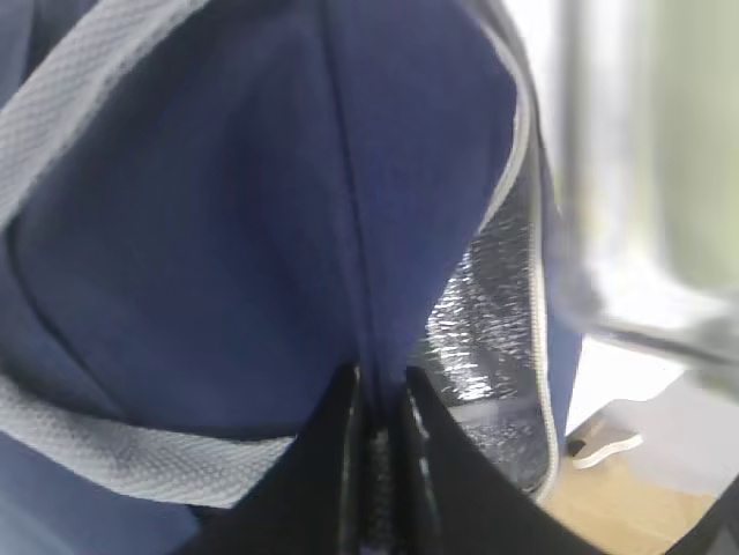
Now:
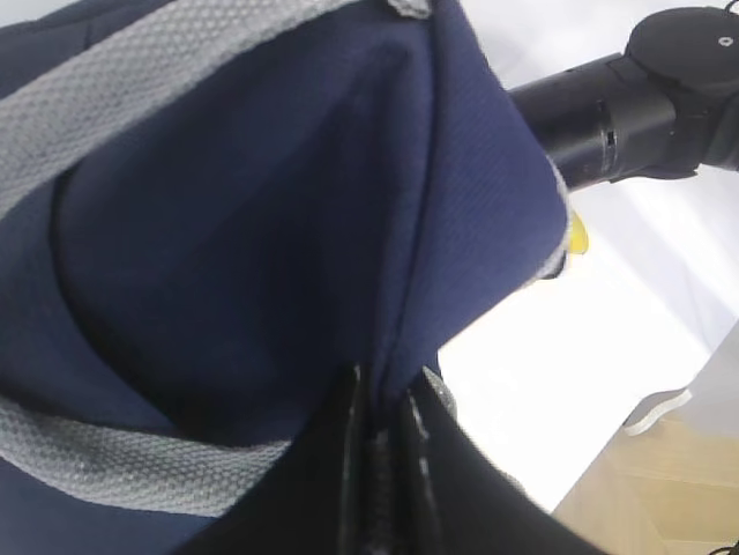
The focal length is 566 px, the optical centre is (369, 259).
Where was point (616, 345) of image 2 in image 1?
[593, 354]
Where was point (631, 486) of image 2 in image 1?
[568, 516]
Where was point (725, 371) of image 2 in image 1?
[677, 421]
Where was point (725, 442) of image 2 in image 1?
[663, 493]
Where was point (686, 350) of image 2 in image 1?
[651, 373]
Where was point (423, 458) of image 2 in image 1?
on the gripper
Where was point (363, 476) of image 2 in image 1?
on the gripper
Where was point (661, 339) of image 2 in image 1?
[631, 358]
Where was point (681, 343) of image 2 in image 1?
[648, 366]
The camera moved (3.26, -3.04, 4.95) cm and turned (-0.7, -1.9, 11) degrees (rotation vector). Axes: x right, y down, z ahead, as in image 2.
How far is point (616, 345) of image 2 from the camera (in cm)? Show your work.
In image 1: (593, 354)
Lens distortion: small
With the camera's turn undone = (593, 354) rotated by (0.7, 1.9, -11) degrees = (628, 301)
Parallax in y = 301 - 345 = -44 px
Pixels from centre = 301 - 259 = 42 px
Depth = (focal length * move down - pixels from centre * move ahead) / parallax = (566 * (-3.04) - 42 * 4.95) / (-44) = (-1720.64 - 207.9) / (-44) = -1928.54 / (-44) = 43.8 cm
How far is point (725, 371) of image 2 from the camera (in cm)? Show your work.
In image 1: (677, 421)
Lens distortion: small
With the camera's turn undone = (677, 421) rotated by (0.7, 1.9, -11) degrees = (726, 352)
Parallax in y = 352 - 371 = -19 px
Pixels from centre = 352 - 259 = 93 px
Depth = (focal length * move down - pixels from centre * move ahead) / parallax = (566 * (-3.04) - 93 * 4.95) / (-19) = (-1720.64 - 460.35) / (-19) = -2180.99 / (-19) = 114.8 cm
